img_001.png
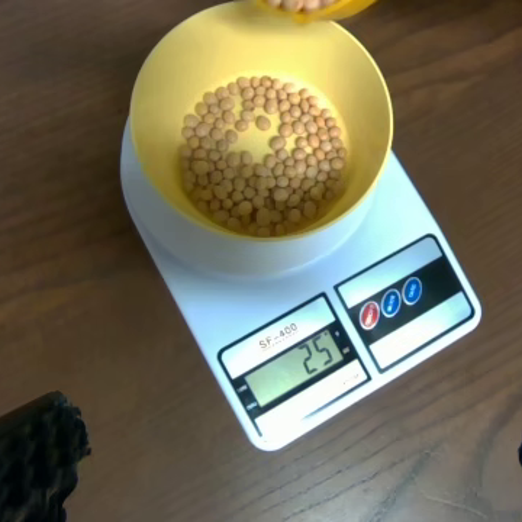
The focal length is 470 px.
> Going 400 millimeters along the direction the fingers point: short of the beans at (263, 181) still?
No
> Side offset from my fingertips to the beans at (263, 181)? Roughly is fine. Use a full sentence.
Centering the tool tip on the beans at (263, 181) calls for a sideways translation of 22 millimeters to the left.
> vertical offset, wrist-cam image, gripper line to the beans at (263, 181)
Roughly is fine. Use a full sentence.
For the arm to point straight at the beans at (263, 181), its up/down shift in the gripper's own frame is 2 millimeters up.
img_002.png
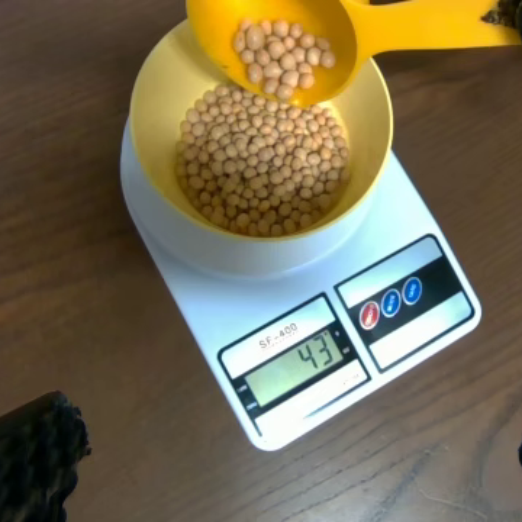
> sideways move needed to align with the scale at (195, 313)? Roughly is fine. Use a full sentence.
The lateral move that lines the hand up with the scale at (195, 313) is 59 millimeters to the left.
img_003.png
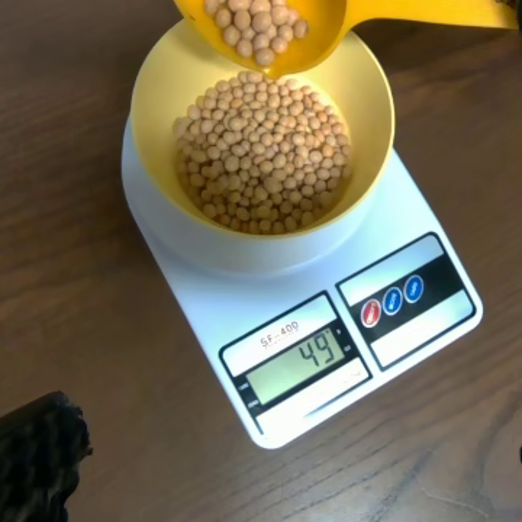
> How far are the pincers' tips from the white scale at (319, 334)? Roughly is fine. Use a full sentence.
From the fingertips, the distance to the white scale at (319, 334) comes to 162 millimeters.
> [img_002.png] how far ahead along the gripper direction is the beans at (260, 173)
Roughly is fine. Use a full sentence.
Ignoring sideways offset, the beans at (260, 173) are ahead of the fingertips along the tool axis by 167 millimeters.
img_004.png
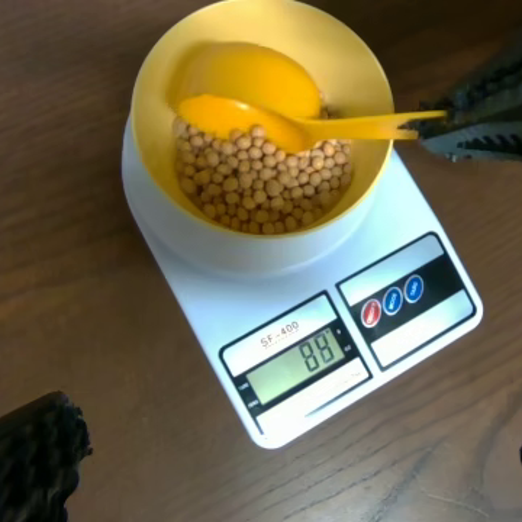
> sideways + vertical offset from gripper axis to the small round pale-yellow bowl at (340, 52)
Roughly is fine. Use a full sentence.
To aim the arm at the small round pale-yellow bowl at (340, 52), jog it 17 millimeters to the right and 63 millimeters up.
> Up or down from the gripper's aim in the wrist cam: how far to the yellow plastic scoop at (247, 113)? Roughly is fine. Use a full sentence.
Seen from the wrist camera, the yellow plastic scoop at (247, 113) sits off the gripper axis vertically, at 40 millimeters up.
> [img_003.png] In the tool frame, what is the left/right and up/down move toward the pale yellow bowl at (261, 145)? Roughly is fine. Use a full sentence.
The alignment correction needed for the pale yellow bowl at (261, 145) in the gripper's frame is 22 millimeters to the left and 21 millimeters up.
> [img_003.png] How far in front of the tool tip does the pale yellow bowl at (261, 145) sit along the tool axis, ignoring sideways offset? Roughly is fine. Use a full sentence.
The forward distance from the fingertips along the approach axis to the pale yellow bowl at (261, 145) is 167 millimeters.
